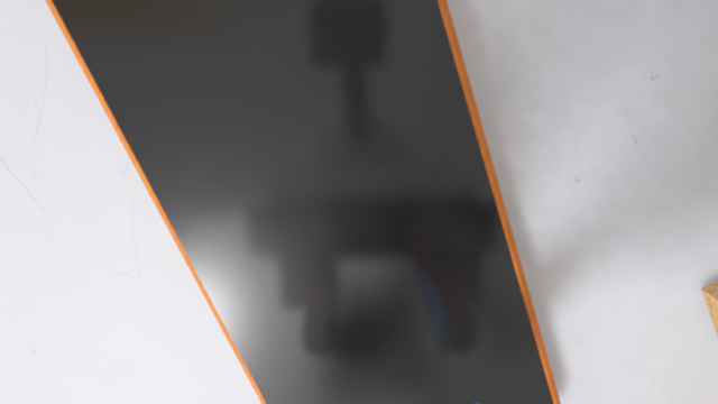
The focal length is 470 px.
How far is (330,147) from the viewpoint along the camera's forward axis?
9.8 cm

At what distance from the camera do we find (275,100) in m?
0.094

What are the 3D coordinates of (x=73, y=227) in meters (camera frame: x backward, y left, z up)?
(-0.111, 0.067, -0.006)

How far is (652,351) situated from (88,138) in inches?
5.84

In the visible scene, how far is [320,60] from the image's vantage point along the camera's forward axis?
92 millimetres

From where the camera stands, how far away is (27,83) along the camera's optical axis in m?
0.100

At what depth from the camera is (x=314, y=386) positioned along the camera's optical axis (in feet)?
0.382

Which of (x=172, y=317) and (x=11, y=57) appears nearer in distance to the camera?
(x=11, y=57)

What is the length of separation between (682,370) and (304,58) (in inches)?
4.99

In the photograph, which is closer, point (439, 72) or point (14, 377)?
point (439, 72)

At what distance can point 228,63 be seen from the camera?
3.62 inches

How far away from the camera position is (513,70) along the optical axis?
101 mm

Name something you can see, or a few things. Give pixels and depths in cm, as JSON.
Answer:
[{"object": "phone", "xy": [324, 192], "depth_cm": 10.1}]

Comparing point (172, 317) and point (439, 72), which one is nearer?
point (439, 72)

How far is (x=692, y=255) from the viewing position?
116 mm

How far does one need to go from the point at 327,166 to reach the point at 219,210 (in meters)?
0.025

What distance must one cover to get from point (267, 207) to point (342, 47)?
0.119ft

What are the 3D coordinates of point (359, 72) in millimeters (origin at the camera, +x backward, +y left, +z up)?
(-93, 0, 25)
